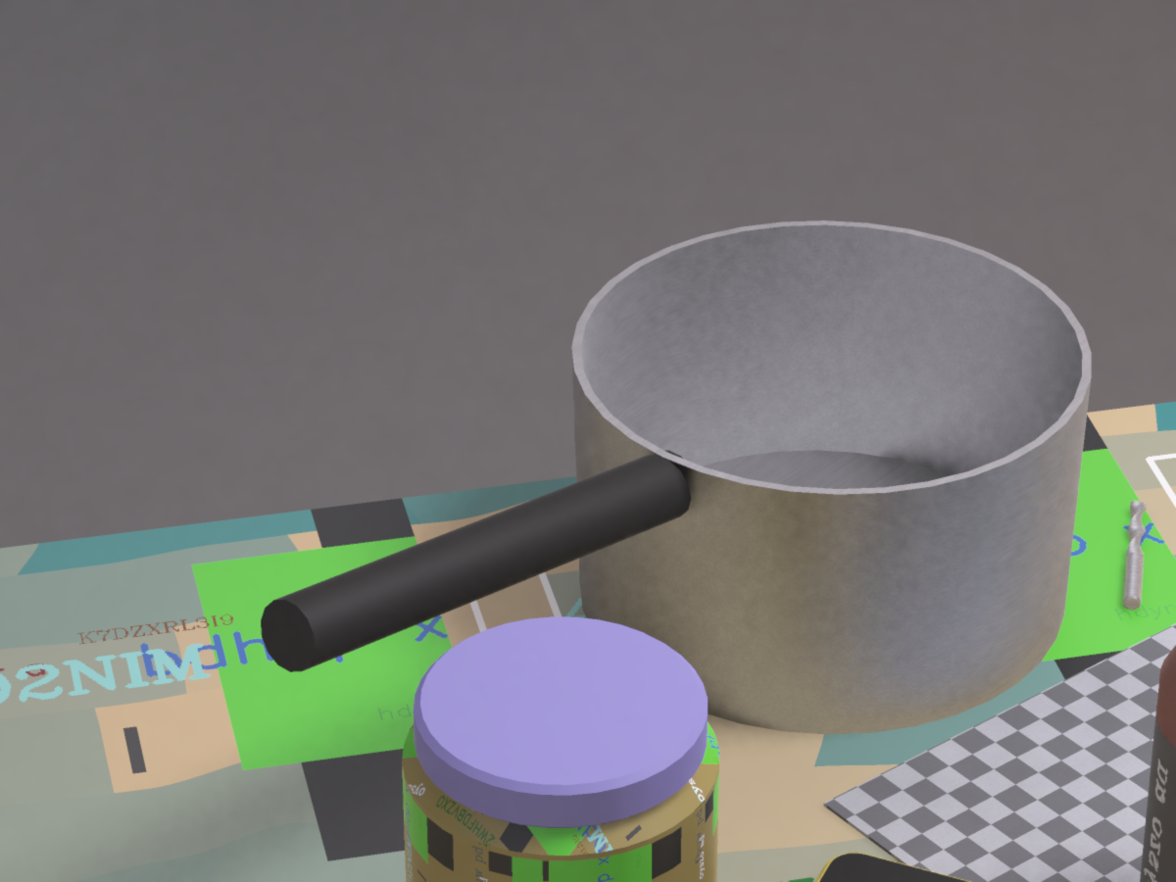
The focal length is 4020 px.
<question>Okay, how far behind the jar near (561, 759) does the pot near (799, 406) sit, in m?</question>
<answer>0.32</answer>
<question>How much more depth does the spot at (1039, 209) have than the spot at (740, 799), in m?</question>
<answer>1.91</answer>
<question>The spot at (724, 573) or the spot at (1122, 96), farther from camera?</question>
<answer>spot at (1122, 96)</answer>
